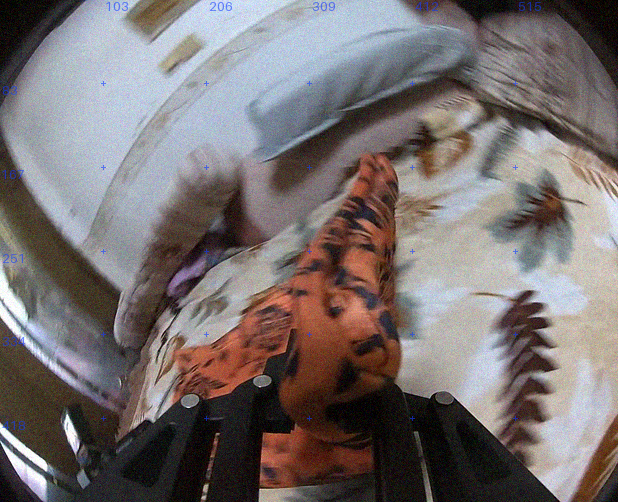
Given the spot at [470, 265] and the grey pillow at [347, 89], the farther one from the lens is the grey pillow at [347, 89].
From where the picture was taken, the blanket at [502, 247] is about 193mm away.
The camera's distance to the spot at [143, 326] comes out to 628mm.
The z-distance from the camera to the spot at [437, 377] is 163mm.
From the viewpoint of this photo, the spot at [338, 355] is 61mm away.
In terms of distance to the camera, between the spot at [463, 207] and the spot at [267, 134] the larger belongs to the spot at [267, 134].
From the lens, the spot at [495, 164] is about 258mm away.
